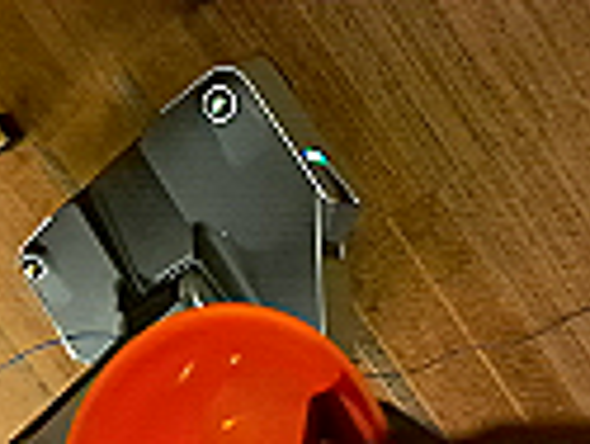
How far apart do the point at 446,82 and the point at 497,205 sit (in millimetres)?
263

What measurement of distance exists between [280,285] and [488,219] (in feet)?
1.524

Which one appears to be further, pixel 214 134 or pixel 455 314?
pixel 455 314

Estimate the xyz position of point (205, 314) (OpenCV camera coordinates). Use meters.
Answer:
(-0.027, 0.028, 0.127)

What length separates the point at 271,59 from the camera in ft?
2.926

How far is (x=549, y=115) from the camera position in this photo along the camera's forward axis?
797 mm

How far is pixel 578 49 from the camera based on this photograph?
2.492ft

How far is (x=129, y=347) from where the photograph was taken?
12.8 cm

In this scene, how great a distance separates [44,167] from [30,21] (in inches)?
14.17

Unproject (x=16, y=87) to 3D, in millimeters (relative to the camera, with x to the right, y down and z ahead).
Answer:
(-718, -348, 1076)

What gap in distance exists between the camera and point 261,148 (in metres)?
0.652

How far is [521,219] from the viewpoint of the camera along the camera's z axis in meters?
0.856

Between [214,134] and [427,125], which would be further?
[427,125]

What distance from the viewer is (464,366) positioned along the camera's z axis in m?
0.968

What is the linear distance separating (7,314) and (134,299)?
2.722 feet

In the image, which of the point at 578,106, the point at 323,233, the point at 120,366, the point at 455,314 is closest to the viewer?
the point at 120,366

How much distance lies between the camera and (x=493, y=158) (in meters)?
0.839

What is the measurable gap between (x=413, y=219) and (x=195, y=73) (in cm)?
57.3

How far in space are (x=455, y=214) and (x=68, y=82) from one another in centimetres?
95.7

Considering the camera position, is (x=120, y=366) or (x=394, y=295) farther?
(x=394, y=295)

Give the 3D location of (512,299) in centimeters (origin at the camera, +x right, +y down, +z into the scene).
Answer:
(45.2, 16.3, 90.2)

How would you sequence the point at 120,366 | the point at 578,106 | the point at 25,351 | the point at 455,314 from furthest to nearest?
1. the point at 25,351
2. the point at 455,314
3. the point at 578,106
4. the point at 120,366

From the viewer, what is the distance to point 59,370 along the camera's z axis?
134.2cm
